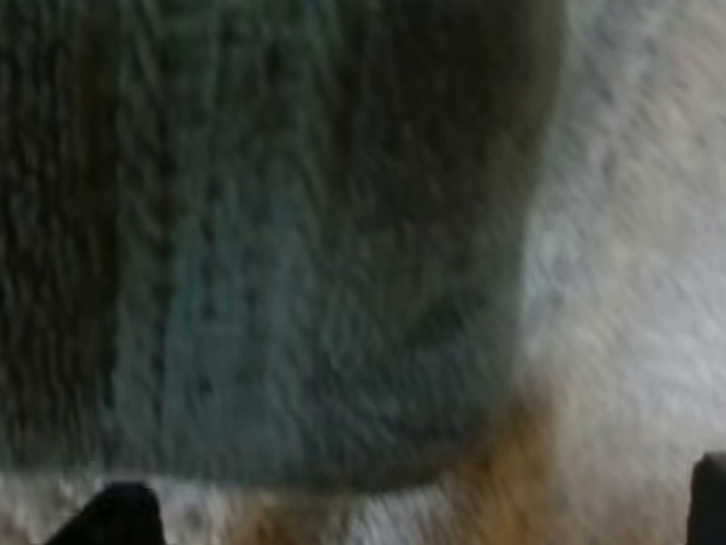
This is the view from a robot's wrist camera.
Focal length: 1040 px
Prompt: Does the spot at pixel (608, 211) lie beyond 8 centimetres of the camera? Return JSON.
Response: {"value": true}

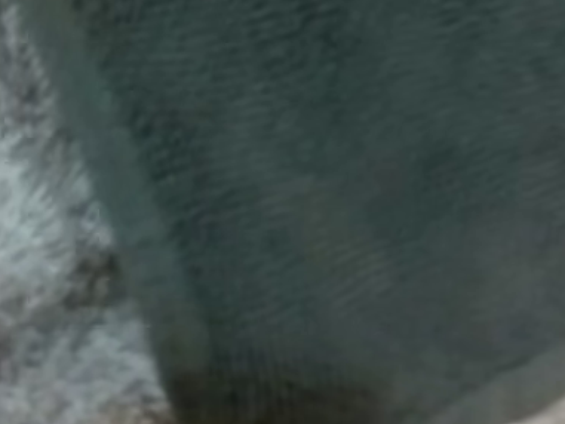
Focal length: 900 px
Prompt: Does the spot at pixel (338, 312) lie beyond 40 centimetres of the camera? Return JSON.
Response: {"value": false}

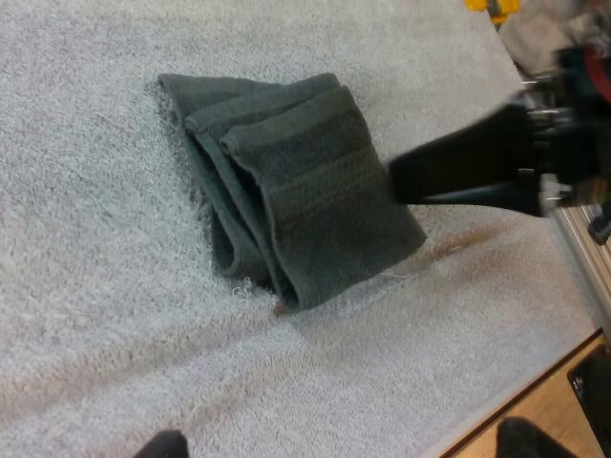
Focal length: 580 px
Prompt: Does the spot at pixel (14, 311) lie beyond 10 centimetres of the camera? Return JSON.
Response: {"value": true}

